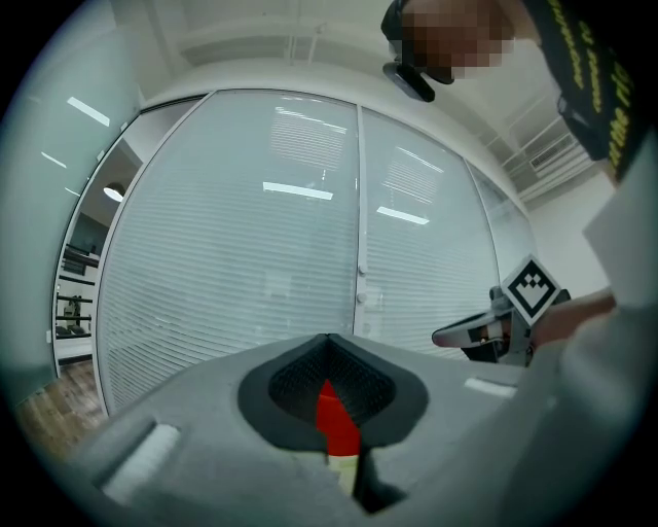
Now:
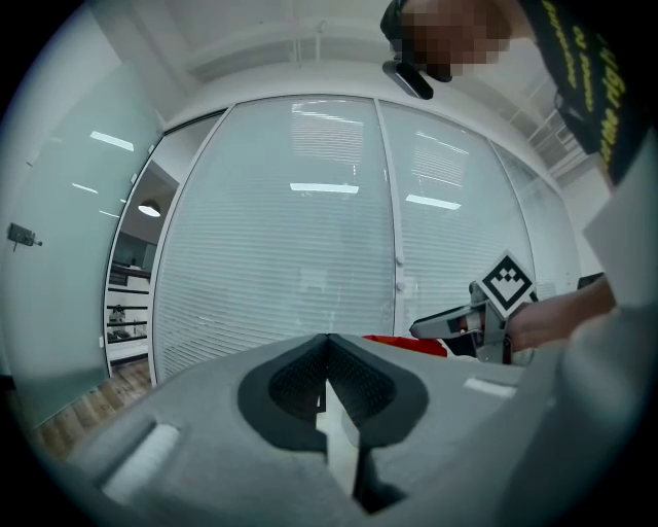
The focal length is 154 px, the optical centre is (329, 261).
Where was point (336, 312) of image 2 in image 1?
[295, 321]
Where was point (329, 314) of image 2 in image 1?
[289, 324]
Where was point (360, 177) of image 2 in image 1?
[330, 182]
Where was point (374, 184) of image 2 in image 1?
[344, 191]
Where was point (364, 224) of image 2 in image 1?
[331, 231]
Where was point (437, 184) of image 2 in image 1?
[409, 197]
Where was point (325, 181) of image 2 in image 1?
[295, 183]
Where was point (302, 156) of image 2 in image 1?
[276, 155]
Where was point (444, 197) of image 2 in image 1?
[415, 210]
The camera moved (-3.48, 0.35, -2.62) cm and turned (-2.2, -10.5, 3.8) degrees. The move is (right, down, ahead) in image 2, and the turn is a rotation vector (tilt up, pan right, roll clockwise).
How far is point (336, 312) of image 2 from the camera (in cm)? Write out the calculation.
In image 1: (295, 321)
Lens distortion: small
Without the rotation = (295, 321) rotated by (2.2, 10.5, -3.8) degrees = (328, 314)
Parallax in x = 328 - 336 = -8 px, too small to triangulate
Estimated depth ≈ 51.8 cm
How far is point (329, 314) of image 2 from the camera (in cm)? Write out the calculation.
In image 1: (289, 324)
Lens distortion: small
Without the rotation = (289, 324) rotated by (2.2, 10.5, -3.8) degrees = (322, 317)
Parallax in x = 322 - 329 = -7 px, too small to triangulate
Estimated depth ≈ 51.7 cm
